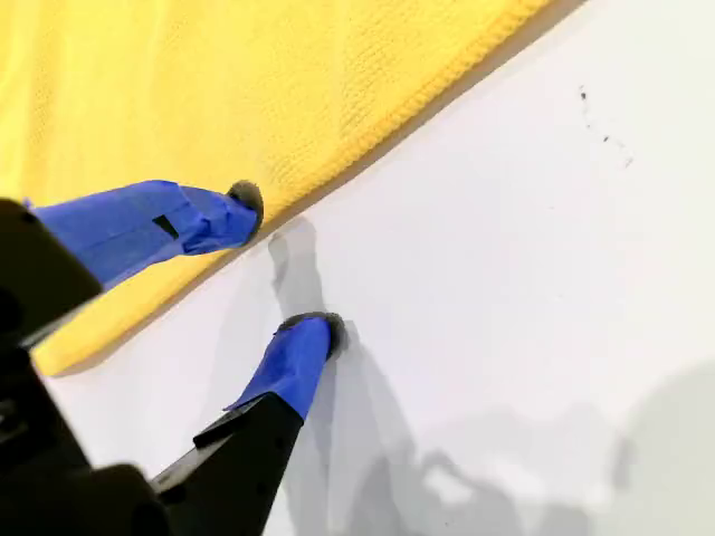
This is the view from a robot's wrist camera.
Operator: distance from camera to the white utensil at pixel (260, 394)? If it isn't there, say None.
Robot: None
